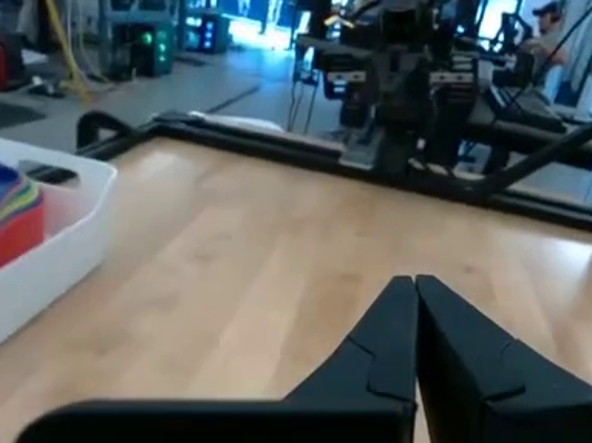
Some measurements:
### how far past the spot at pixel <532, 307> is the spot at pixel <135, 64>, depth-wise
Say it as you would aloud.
three hundred ninety-eight centimetres

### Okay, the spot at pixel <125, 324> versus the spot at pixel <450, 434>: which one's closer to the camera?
the spot at pixel <450, 434>

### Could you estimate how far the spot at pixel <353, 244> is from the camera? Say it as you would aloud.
fifty-five centimetres

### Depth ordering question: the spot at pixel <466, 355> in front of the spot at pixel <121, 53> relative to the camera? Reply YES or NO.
YES

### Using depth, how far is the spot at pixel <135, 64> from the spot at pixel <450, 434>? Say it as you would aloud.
four hundred seventy-nine centimetres

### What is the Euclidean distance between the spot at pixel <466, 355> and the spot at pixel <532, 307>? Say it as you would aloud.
forty-seven centimetres

